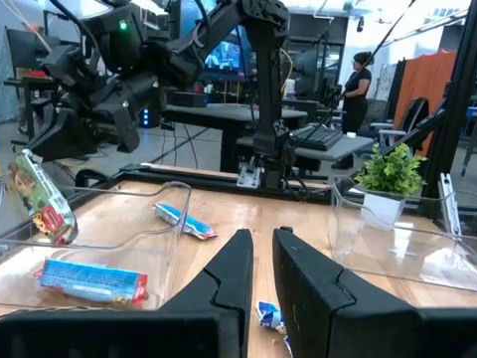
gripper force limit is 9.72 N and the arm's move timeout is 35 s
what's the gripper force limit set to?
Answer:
9.72 N
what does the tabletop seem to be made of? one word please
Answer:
wood
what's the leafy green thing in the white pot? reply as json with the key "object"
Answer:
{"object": "potted plant"}
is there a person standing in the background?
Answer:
yes, there is
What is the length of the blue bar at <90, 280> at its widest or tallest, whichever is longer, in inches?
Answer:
approximately 4.6 in
